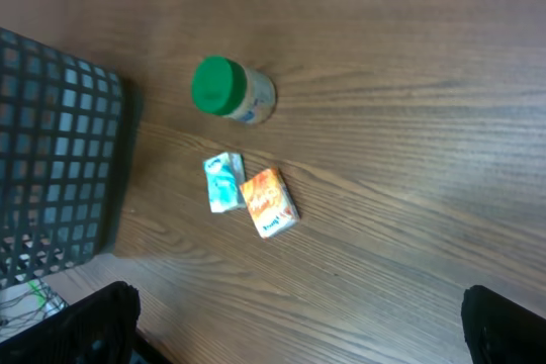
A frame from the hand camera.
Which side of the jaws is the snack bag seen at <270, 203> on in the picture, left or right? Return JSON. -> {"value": "left"}
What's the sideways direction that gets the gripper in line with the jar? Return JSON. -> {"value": "left"}
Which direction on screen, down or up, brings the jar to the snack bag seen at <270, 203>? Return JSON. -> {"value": "down"}
